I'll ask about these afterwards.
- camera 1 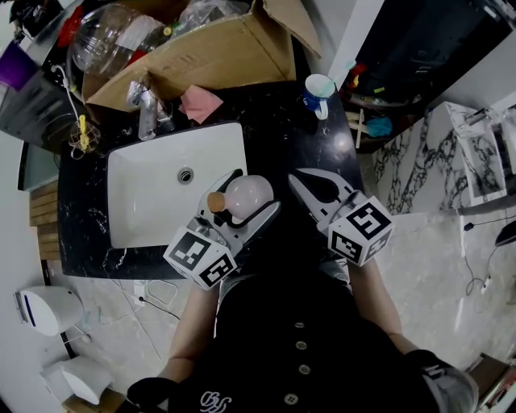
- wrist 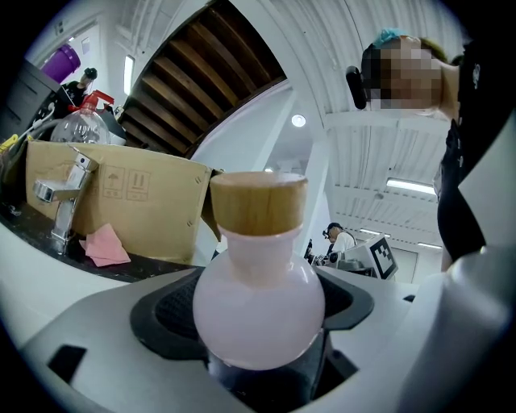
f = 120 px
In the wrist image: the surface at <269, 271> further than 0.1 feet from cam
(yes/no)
Yes
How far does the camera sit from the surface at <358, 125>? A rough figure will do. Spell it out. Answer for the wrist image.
Four feet
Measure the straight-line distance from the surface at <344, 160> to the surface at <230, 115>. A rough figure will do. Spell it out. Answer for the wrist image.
Seven feet
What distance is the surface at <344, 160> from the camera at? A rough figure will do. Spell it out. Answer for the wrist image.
Seven feet
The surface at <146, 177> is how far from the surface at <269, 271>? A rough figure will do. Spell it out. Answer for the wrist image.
One foot
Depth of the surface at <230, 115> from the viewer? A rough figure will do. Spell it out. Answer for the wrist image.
Five feet
